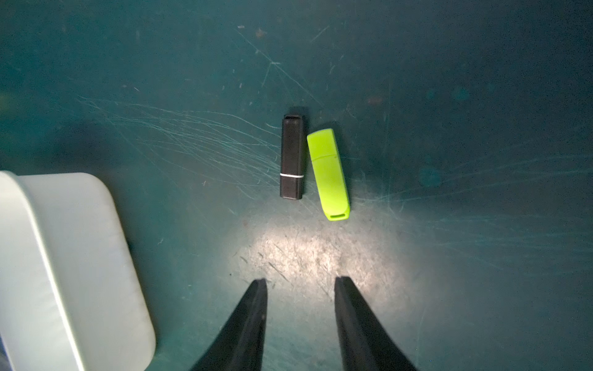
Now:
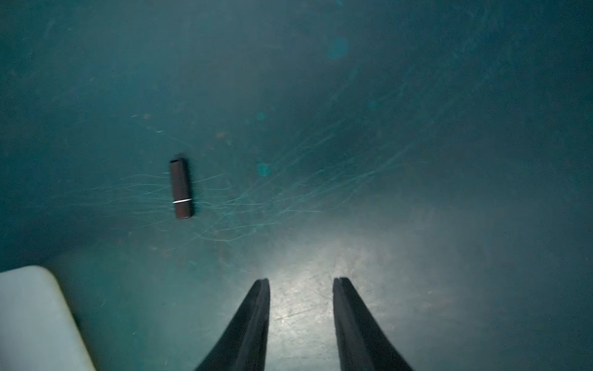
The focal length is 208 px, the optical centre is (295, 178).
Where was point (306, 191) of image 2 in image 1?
[490, 234]
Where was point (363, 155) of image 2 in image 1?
out of view
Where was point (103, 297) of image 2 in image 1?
[161, 237]
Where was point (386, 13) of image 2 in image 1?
out of view
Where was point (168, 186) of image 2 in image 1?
[269, 146]
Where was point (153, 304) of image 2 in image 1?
[217, 270]
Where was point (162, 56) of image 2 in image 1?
out of view
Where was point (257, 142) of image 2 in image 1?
[436, 132]
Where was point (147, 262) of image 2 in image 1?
[220, 225]
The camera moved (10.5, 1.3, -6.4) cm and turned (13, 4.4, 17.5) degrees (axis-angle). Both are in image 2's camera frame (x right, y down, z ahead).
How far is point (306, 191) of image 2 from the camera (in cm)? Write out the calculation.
Same point in image 1: (490, 234)
Lens distortion: small
Corrected for the turn = (490, 234) rotated by (-13, -4.4, -17.5) degrees = (486, 221)
Disparity in x = 486 - 306 = 180 px
Pixels from centre = 486 - 295 = 191 px
Depth = (focal length * move right - pixels from centre * move ahead) / disparity = (208 * 10.5 - 191 * (-6.4)) / 180 = (2184 - (-1222.4)) / 180 = 3406.4 / 180 = 18.9 cm
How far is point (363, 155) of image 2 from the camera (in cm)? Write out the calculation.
Same point in image 1: out of view, so can't triangulate
Depth by eye ≈ 17.8 cm
